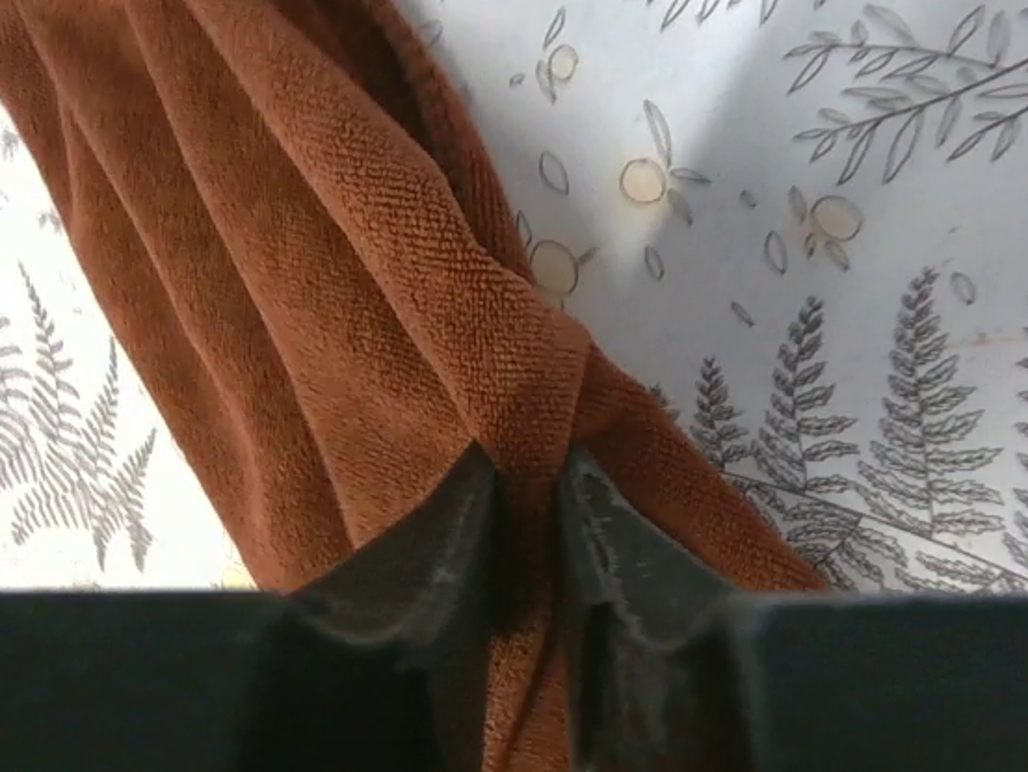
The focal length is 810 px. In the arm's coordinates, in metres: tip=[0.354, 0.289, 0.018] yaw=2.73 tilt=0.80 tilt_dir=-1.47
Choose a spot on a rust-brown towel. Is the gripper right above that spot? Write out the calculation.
Rust-brown towel: pixel (253, 142)
Going straight down, the gripper lands at: (564, 432)
Offset right in the image ~ -0.059 m
Offset up in the image ~ 0.058 m
Image right, in the arm's axes = (cos(yaw), sin(yaw)) = (cos(2.73), sin(2.73)) = (-0.916, 0.400)
Image up, in the arm's axes = (-sin(yaw), cos(yaw)) = (-0.400, -0.916)
Move = offset right * image right + offset up * image up = -0.059 * (-0.916, 0.400) + 0.058 * (-0.400, -0.916) = (0.031, -0.077) m
Goal = tip + move = (0.354, 0.289) + (0.031, -0.077) = (0.385, 0.212) m
Distance to move = sqrt(0.031**2 + (-0.077)**2) = 0.083 m
Lined up (within 0.02 m)? 0.083 >= 0.02, so no
